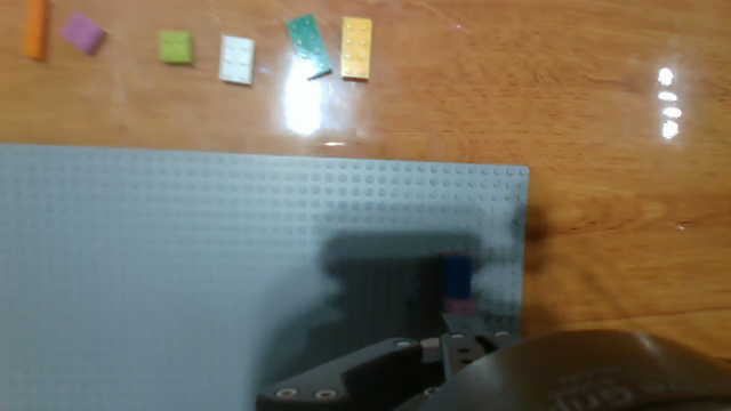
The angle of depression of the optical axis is 82°.
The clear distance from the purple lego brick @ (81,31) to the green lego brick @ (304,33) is 0.099 m.
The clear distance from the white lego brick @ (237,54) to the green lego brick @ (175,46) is 0.015 m.
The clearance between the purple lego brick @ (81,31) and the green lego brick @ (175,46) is 0.030 m.
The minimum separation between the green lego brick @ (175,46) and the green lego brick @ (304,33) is 0.053 m.
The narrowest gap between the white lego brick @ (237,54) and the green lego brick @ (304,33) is 0.020 m.
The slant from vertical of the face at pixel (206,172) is 89°.
